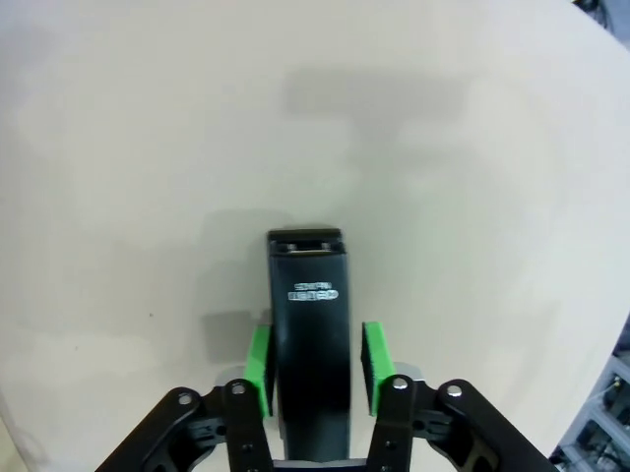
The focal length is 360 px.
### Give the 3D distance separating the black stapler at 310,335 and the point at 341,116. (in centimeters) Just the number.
8.9

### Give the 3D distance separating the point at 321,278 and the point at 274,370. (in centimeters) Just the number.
3.9

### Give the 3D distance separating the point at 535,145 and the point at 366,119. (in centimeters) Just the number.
9.2

